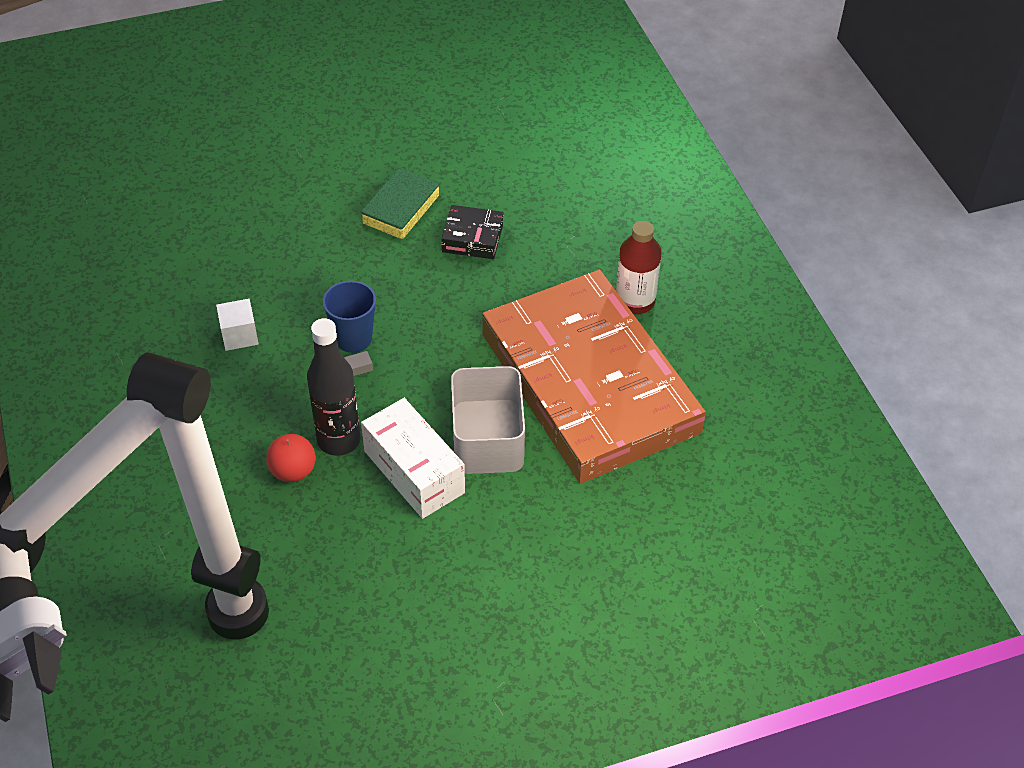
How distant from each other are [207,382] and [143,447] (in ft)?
1.866

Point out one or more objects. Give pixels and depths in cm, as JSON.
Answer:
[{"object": "cup", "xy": [351, 314], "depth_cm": 212.4}, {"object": "box", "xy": [593, 375], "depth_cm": 202.3}]

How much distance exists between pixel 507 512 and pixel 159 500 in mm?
463

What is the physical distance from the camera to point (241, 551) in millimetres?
1734

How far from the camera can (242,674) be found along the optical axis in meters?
1.786

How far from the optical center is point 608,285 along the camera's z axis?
2.130 meters

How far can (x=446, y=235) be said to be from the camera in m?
2.219

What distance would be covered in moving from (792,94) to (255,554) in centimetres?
258.8

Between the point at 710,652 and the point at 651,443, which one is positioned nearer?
the point at 710,652

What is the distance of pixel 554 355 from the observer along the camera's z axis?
2045 mm

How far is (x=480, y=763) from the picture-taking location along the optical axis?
171.6 centimetres

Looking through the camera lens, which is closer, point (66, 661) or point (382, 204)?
point (66, 661)

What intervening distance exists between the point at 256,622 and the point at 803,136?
244.6cm

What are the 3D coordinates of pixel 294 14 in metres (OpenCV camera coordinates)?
(-0.387, -0.658, 2.605)

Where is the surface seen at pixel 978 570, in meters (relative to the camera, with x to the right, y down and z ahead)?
(0.602, 0.241, 1.889)

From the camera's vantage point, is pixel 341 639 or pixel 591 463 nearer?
pixel 341 639

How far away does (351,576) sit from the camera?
1.875 meters

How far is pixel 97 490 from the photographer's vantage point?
1.956m
